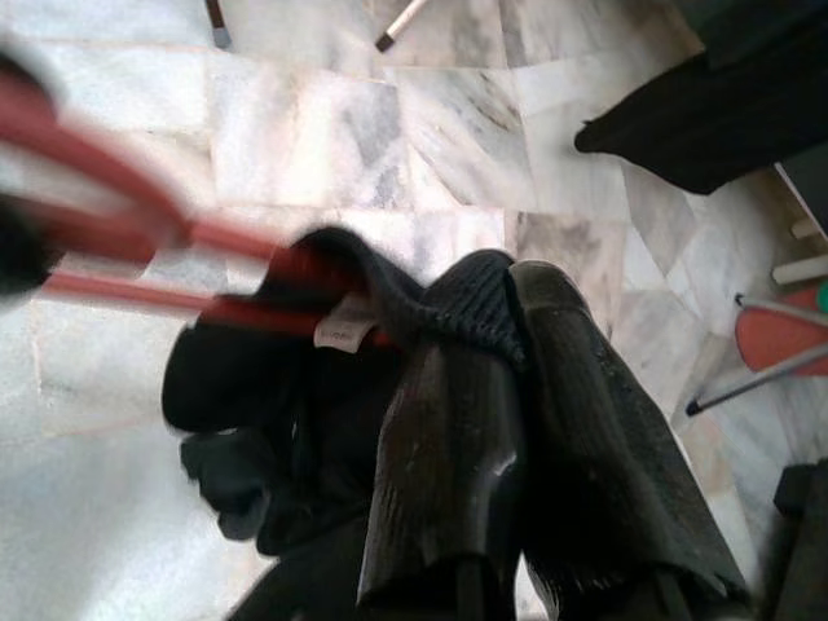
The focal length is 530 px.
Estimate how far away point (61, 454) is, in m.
0.67
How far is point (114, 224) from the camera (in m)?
0.10
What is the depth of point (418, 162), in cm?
100.7
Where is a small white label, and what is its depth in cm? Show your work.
Position in the image: (343, 330)
Edges: (330, 313), (360, 342)
Span in pixels = √((360 - 330)² + (342 - 313)²) = 42 px
Real span ≈ 1.0 cm
Depth = focal length · real span / span in pixels = 530 · 1.0 / 42 = 12.6 cm
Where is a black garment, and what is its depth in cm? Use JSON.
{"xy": [778, 84], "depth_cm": 90.0}
